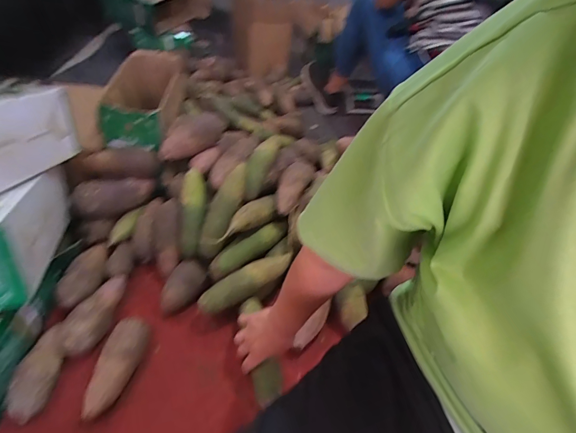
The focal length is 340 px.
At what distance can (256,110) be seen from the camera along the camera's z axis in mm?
1324

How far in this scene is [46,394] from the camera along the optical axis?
569 mm

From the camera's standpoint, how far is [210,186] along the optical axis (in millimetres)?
771

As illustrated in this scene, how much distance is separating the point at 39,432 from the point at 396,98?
0.69 metres

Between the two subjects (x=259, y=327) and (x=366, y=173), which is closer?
(x=366, y=173)

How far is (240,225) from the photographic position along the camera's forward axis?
2.279 feet

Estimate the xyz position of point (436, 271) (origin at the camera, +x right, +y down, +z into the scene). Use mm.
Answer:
(103, 38, 238)

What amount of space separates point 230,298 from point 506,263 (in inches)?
21.74

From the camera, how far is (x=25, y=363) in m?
0.58

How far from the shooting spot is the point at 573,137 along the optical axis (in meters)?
0.16

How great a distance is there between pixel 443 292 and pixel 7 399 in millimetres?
677

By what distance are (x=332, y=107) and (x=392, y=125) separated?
4.272 feet

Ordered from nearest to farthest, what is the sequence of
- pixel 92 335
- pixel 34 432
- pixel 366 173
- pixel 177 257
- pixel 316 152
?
pixel 366 173
pixel 34 432
pixel 92 335
pixel 177 257
pixel 316 152

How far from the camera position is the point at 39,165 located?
2.104 feet

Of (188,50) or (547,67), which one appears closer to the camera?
(547,67)

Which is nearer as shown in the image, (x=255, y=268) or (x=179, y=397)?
(x=179, y=397)

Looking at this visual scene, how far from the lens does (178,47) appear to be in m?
1.82

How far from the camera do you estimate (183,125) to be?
81.2 cm

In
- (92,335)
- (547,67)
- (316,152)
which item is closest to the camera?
(547,67)

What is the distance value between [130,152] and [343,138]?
51.0 cm

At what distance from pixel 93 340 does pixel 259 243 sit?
1.184 ft

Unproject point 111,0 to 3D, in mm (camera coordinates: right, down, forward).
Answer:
(-756, -923, 1472)

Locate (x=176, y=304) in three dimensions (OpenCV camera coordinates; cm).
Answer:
(-23.2, 18.3, 71.5)
